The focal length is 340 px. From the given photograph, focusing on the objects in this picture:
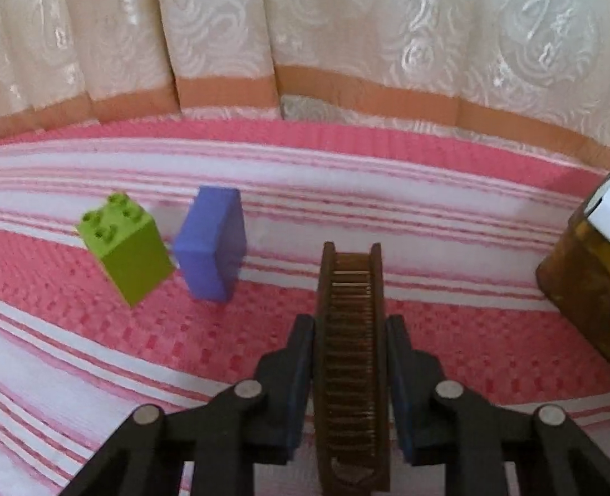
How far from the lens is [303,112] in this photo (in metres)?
0.302

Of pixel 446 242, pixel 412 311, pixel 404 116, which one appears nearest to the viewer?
pixel 412 311

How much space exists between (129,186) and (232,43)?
0.127 meters

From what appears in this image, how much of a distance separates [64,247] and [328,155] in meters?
0.194

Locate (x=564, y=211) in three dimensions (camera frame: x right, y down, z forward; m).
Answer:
(0.202, -0.028, 0.209)

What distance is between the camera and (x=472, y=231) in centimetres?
19.2

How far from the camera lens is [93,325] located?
14.3 centimetres

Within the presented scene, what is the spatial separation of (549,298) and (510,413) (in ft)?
0.411

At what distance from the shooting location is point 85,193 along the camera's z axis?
0.212 metres

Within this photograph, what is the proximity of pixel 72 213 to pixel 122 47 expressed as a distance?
14.3 centimetres

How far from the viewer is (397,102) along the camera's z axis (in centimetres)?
25.6

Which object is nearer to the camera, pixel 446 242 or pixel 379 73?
pixel 446 242

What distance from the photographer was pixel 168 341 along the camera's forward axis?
0.467 ft

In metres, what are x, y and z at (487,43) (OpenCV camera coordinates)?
(0.141, -0.166, 0.208)

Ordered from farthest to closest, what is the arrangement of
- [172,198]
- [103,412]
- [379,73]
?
[379,73]
[172,198]
[103,412]

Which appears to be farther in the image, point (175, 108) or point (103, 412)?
point (175, 108)

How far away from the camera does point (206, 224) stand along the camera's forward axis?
0.137 meters

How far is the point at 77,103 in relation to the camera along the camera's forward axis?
0.268 m

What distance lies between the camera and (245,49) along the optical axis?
0.223 metres

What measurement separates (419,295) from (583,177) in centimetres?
24.7

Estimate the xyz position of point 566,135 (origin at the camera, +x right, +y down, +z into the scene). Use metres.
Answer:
(0.252, -0.110, 0.246)

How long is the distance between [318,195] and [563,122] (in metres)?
0.249

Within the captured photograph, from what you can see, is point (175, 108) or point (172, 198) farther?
point (175, 108)
